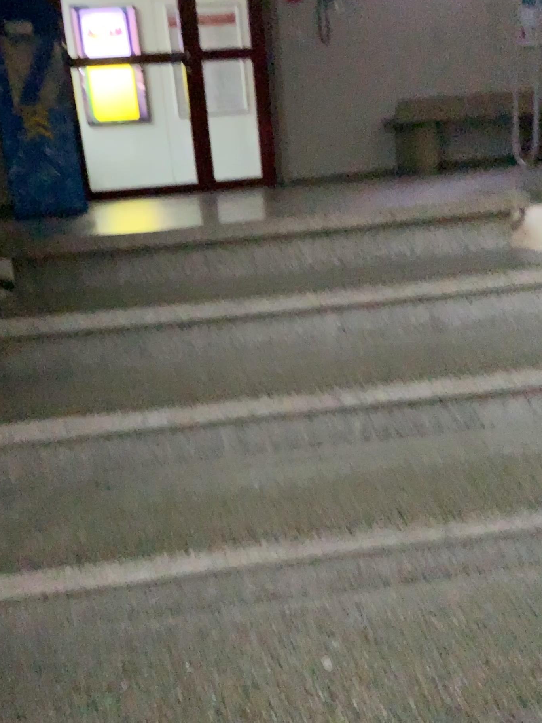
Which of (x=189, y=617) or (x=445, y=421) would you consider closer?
(x=189, y=617)

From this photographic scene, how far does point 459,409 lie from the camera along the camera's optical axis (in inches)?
58.1

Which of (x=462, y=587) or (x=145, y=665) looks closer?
(x=145, y=665)

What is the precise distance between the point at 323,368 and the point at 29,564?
781mm

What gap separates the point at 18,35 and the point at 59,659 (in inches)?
116

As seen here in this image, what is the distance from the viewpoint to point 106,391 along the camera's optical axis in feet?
5.10

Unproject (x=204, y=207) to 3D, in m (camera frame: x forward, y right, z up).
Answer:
(2.16, -0.23, 0.52)

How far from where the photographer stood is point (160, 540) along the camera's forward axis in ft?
3.94

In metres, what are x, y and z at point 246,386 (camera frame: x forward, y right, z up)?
(1.56, -0.06, -0.06)

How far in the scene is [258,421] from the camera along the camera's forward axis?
1422mm

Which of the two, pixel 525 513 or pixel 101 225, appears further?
pixel 101 225

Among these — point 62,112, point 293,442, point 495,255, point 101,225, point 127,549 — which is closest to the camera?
point 127,549

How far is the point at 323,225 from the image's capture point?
1883mm

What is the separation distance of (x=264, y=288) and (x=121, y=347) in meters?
0.42

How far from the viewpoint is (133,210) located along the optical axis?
270 cm

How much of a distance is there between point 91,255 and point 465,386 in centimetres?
119

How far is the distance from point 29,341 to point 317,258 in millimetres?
848

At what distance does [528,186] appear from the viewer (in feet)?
6.38

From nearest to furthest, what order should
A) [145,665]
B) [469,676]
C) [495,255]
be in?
[469,676] < [145,665] < [495,255]

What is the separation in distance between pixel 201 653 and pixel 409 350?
85 cm

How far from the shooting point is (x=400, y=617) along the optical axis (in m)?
1.17

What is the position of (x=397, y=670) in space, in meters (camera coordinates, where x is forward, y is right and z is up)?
(1.06, 0.21, -0.51)

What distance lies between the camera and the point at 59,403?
1.52 m
